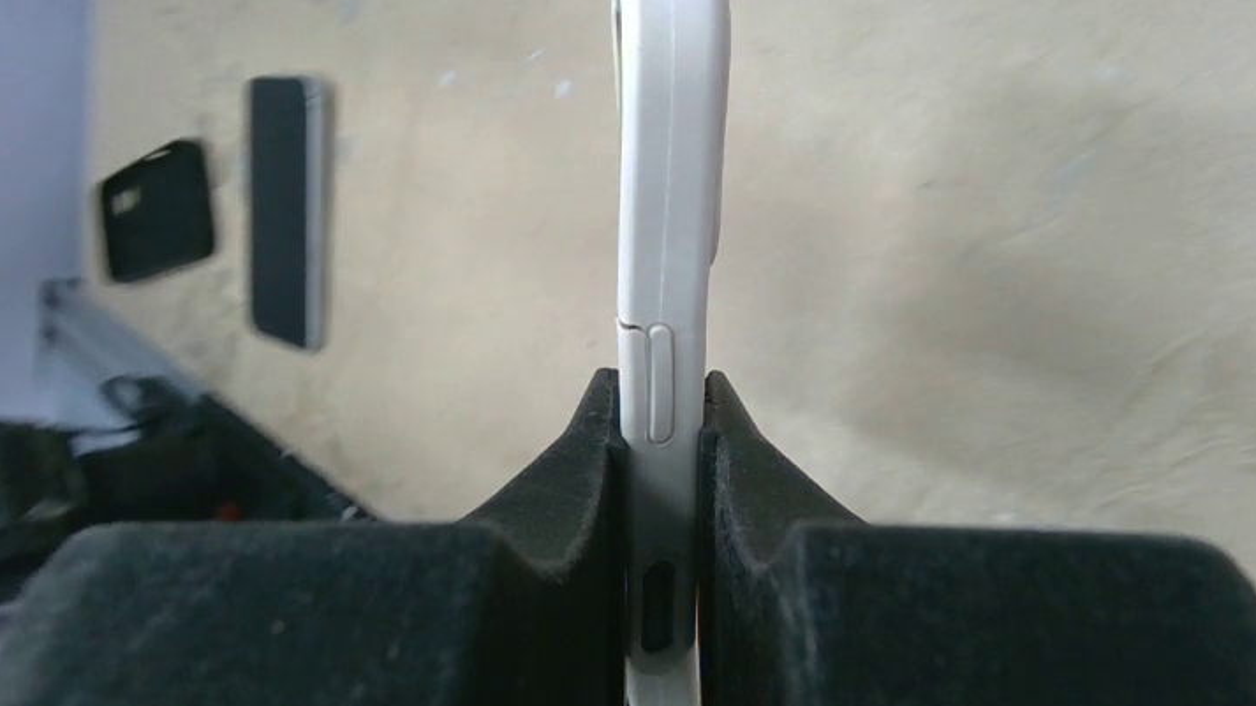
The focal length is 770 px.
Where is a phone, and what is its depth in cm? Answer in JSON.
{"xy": [288, 97], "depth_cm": 40.2}
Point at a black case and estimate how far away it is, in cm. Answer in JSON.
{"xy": [152, 194], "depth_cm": 50.5}
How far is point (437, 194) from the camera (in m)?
0.352
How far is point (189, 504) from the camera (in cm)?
44.6
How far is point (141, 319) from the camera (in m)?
0.544
